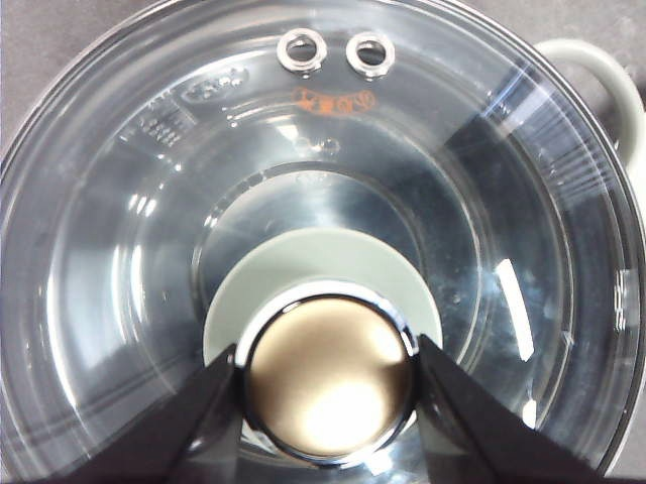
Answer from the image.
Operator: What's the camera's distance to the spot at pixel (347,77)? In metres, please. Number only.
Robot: 0.177
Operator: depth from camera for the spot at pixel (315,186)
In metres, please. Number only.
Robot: 0.267
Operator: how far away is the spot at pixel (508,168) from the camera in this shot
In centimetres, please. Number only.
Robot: 20.0
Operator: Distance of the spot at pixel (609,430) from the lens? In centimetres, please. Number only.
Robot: 17.7
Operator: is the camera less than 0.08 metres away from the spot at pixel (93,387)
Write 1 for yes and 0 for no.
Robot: 0
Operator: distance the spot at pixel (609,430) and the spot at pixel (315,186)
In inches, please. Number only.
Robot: 7.1
